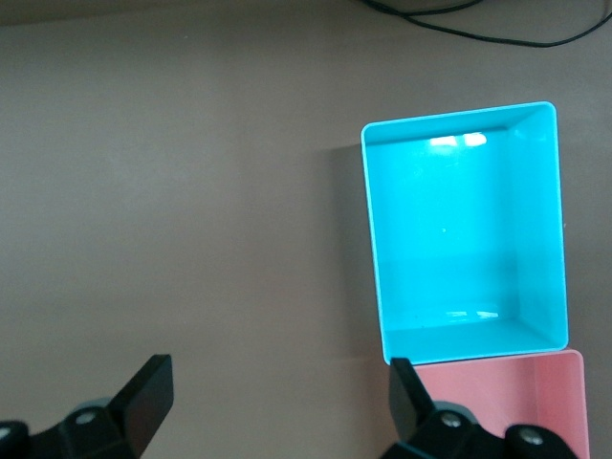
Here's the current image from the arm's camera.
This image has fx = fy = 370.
- Which is the far one, the spot at pixel (207, 384) or the spot at pixel (532, 197)?
- the spot at pixel (207, 384)
- distance camera the spot at pixel (549, 358)
- 53.6 cm
- Please give distance of the spot at pixel (554, 90) from the spot at pixel (57, 211).
- 79.2 cm
- How distant is the spot at pixel (170, 305) from the spot at pixel (207, 384)?
- 14.4 cm
- Report the depth value at the spot at pixel (57, 211).
- 59.2 cm
- Say the depth of the spot at pixel (128, 251).
- 59.2 cm
- distance camera the spot at pixel (170, 305)
- 59.5 cm
